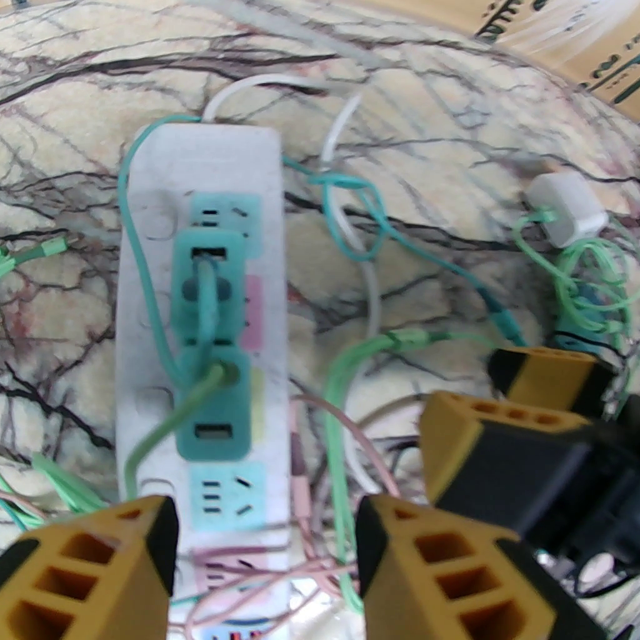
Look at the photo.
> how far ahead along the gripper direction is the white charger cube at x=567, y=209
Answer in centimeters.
17.4 cm
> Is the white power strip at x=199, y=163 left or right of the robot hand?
left
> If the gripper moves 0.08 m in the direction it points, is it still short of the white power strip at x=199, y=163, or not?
yes
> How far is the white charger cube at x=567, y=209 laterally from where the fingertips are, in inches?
9.1 in right
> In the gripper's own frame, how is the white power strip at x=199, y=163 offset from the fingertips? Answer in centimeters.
2.4 cm left; 5.7 cm up; 15.1 cm forward
